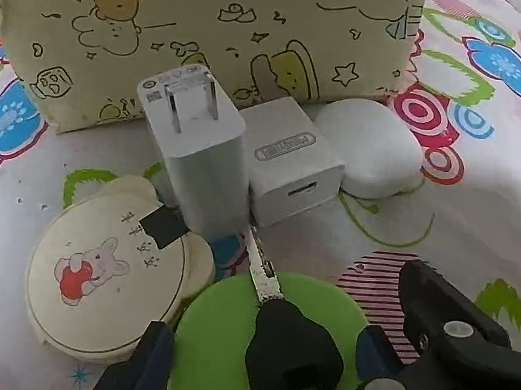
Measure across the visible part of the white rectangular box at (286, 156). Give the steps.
Physical span ≈ 5.1 cm
Edge pixels: (268, 101), (304, 210)
Span in pixels = sqrt((304 - 268)^2 + (210 - 101)^2) = 115 px
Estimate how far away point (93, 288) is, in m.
0.131
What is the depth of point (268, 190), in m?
0.137
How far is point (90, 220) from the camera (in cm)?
14.8
